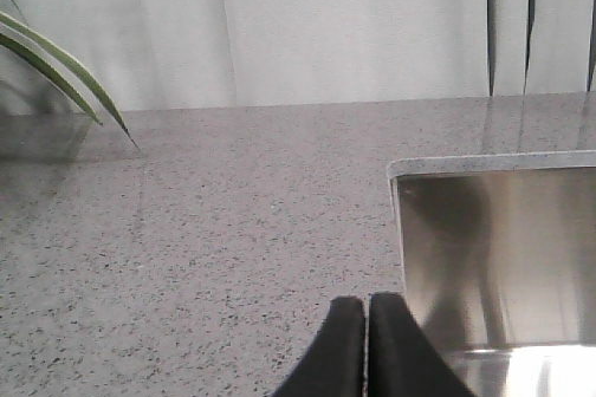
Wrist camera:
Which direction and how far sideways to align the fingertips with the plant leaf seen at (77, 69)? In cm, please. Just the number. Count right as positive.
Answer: -21.4
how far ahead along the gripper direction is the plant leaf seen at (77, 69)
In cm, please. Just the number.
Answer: 35.1
